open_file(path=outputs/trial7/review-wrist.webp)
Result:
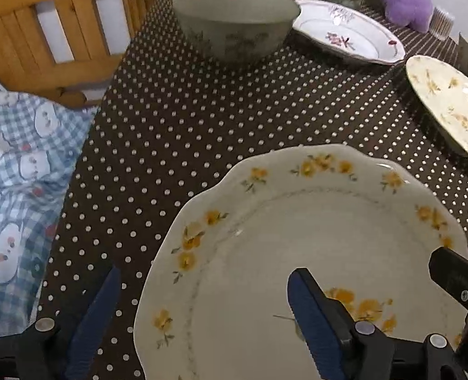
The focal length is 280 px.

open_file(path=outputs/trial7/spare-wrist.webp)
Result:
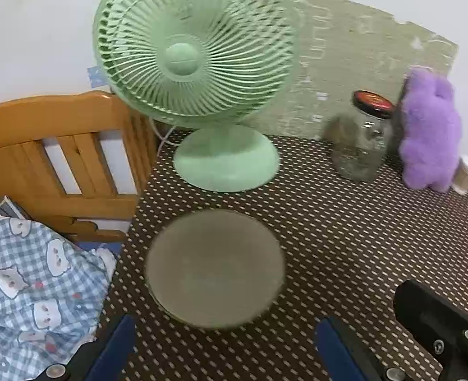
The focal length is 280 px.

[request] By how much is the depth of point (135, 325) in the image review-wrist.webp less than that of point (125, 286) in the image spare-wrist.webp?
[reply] 0.180 meters
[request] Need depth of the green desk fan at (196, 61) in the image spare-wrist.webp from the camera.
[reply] 0.239 meters
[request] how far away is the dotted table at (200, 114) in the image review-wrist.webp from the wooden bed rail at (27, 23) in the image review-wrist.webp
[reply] 0.606 meters
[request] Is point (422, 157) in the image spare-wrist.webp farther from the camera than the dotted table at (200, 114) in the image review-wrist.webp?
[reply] yep
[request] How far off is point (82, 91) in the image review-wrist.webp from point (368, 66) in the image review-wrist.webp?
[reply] 0.708 meters
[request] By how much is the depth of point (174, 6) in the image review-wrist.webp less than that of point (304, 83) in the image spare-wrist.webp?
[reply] 0.249 meters
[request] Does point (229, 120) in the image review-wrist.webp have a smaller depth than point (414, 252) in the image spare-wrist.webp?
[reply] yep
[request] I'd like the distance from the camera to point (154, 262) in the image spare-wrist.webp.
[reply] 0.242 meters
